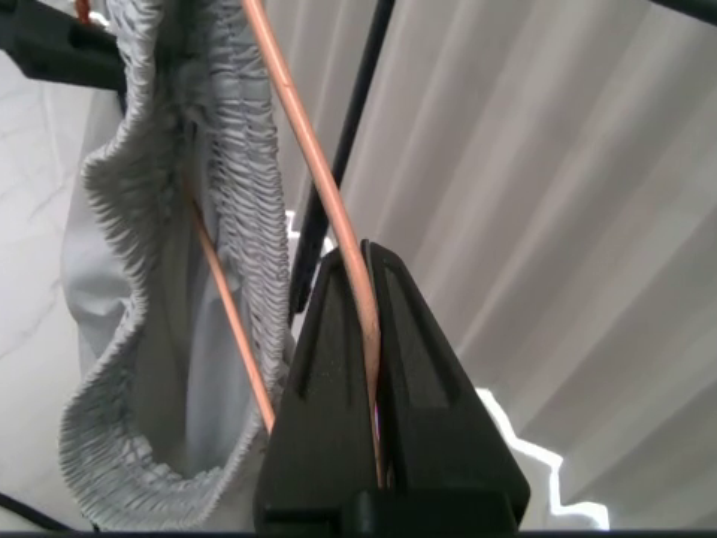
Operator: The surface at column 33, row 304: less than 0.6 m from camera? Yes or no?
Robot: no
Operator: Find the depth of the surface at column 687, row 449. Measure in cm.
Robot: approximately 108.1 cm
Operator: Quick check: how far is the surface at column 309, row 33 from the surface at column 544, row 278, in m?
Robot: approximately 1.046 m
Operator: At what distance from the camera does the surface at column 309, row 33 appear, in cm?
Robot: approximately 154.5 cm
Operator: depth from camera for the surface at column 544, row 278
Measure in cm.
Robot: approximately 122.1 cm
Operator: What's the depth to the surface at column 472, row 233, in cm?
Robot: approximately 133.8 cm
